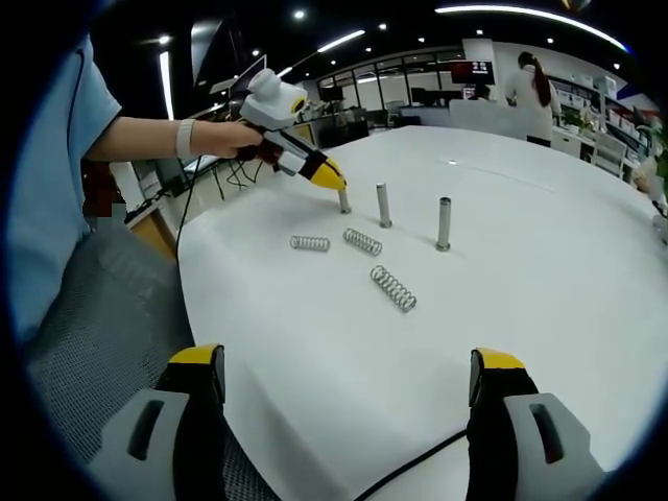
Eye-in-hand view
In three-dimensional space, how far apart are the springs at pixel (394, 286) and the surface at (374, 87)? 19.9 ft
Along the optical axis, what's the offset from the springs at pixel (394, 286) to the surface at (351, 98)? 14.9 ft
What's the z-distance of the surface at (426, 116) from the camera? 12.1 ft
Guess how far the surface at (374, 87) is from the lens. 14.4 ft
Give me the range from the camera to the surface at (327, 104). 14.0 ft
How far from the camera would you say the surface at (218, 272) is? 0.9 ft
